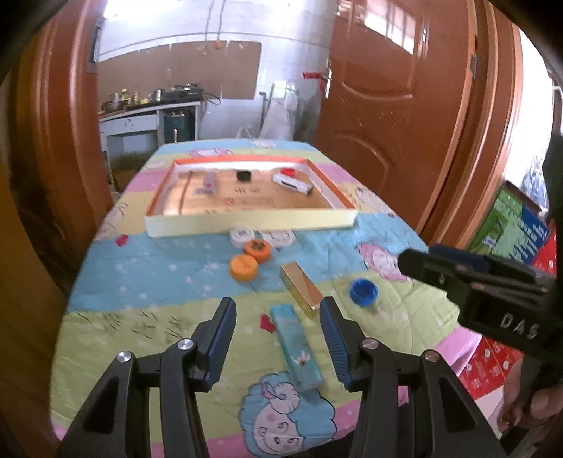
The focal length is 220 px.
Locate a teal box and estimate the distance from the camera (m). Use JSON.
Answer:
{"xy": [297, 349], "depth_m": 0.162}

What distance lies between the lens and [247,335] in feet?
0.583

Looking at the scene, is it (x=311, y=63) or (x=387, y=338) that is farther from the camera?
(x=311, y=63)

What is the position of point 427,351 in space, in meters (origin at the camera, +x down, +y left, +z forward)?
(0.042, -0.060, 0.065)

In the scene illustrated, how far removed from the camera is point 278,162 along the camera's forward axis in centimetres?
45.8

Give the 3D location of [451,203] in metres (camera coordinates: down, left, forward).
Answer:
(-0.130, -0.518, 0.489)

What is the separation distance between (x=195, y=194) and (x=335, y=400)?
0.345 m

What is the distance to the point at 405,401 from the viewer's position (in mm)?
133

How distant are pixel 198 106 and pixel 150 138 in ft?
1.967

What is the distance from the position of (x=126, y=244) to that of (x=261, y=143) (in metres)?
0.557

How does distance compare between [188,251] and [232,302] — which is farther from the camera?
[188,251]

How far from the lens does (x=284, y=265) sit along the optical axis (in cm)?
22.4

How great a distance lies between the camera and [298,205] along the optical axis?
352mm

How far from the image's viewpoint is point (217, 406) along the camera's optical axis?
12.5cm

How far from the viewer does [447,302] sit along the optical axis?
0.736 ft

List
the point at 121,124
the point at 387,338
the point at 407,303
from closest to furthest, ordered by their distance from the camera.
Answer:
the point at 387,338
the point at 407,303
the point at 121,124

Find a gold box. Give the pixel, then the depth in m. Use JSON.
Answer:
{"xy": [301, 291], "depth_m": 0.201}

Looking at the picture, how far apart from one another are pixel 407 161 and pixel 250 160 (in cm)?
52.8

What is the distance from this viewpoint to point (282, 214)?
0.281m
